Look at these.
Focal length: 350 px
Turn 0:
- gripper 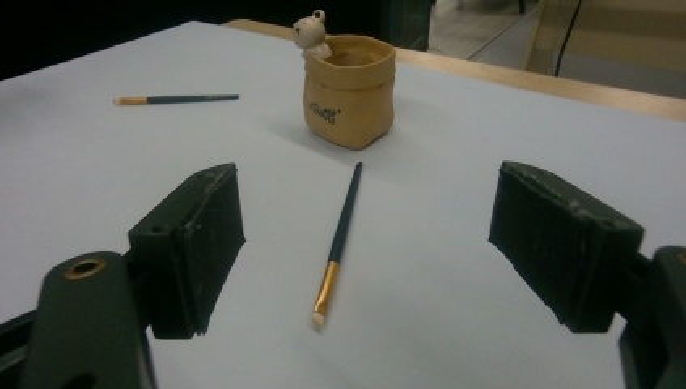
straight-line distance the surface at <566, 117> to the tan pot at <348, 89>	21.9 cm.
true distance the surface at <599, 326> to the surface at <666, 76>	162.2 cm.
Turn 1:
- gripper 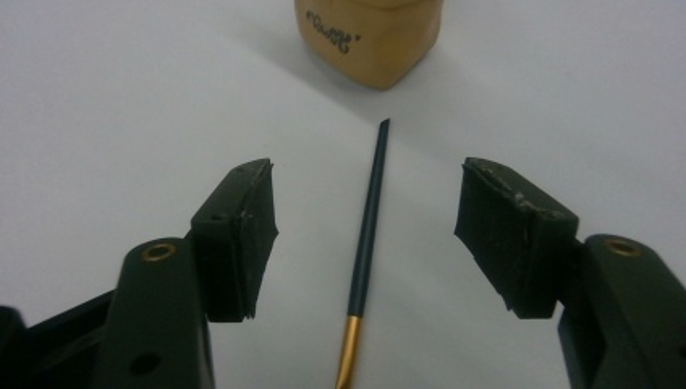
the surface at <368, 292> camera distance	16.7 cm.
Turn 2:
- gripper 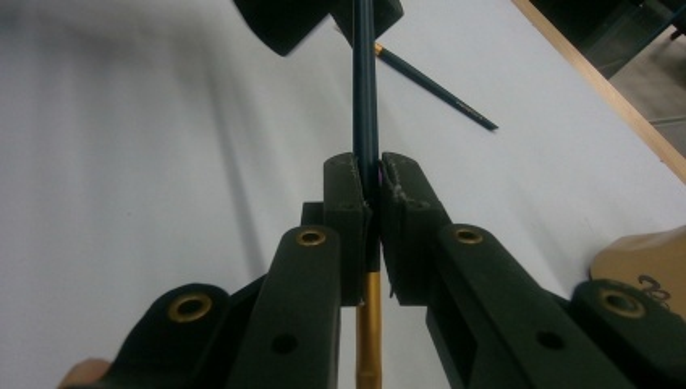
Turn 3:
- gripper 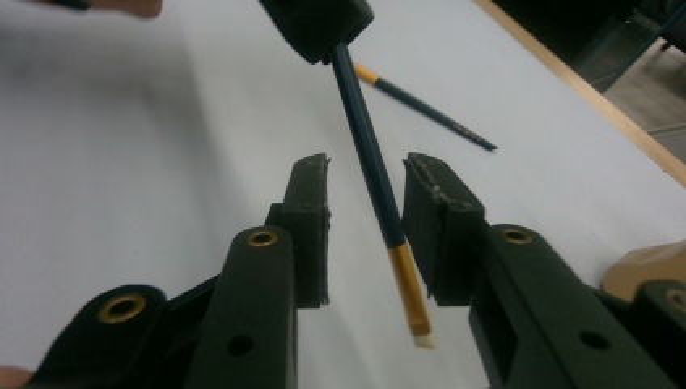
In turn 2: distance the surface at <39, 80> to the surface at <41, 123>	3.0 cm.
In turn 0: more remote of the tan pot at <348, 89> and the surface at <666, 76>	The surface at <666, 76>.
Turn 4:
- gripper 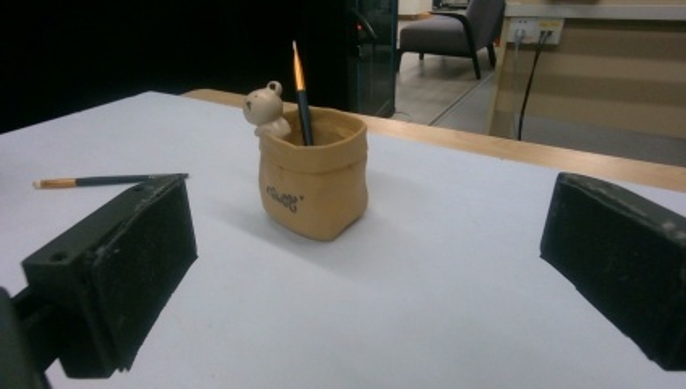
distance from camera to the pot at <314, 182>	23.3 cm.
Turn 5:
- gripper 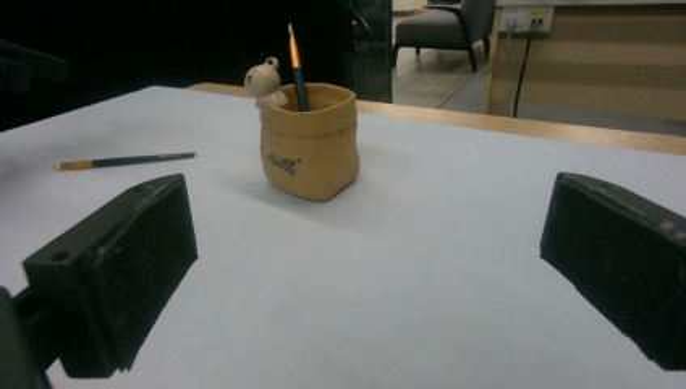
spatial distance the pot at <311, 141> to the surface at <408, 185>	9.5 cm.
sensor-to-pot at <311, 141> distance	26.0 cm.
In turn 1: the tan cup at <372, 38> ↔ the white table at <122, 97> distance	15.8 cm.
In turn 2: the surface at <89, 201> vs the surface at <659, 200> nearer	The surface at <89, 201>.
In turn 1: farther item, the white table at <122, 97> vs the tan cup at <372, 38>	The white table.
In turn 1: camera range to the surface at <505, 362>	15.3 cm.
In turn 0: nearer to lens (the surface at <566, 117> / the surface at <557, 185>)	The surface at <557, 185>.
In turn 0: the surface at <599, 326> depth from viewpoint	7.5 cm.
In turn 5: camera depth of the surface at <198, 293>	21.4 cm.
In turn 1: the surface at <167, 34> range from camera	23.4 cm.
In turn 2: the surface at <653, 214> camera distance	27.7 cm.
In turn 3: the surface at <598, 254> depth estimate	23.6 cm.
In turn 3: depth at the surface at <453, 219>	7.6 cm.
